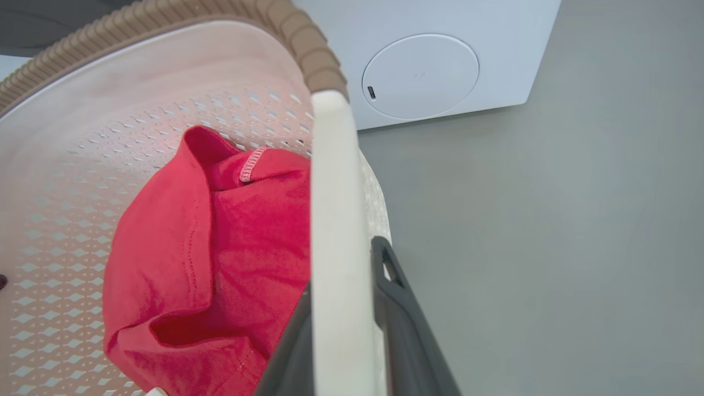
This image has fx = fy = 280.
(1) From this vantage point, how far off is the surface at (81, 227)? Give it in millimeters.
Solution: It's 212 mm away.
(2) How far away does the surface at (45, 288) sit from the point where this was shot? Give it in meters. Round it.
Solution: Roughly 0.20 m from the viewpoint.
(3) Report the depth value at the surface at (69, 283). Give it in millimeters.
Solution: Approximately 206 mm.
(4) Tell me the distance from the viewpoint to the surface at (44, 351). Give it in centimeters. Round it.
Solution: About 18 cm.
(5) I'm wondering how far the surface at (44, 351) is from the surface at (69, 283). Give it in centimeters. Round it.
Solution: 5 cm
